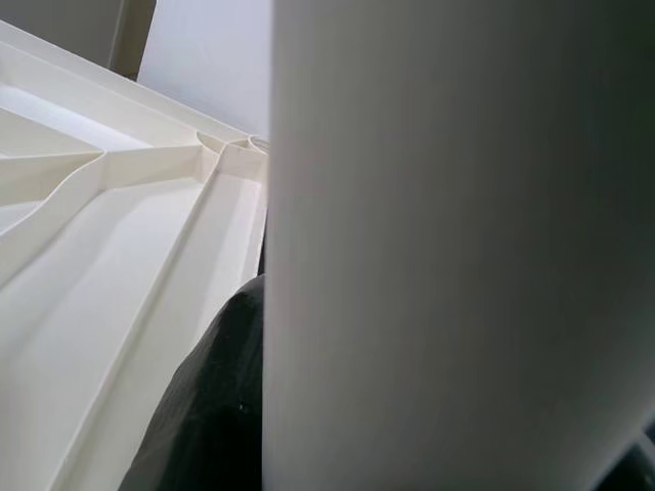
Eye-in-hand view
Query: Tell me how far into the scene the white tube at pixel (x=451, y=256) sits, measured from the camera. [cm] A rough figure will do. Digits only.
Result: 5
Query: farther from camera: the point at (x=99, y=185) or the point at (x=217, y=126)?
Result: point at (x=217, y=126)
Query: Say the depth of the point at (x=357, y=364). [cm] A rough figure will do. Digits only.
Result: 6
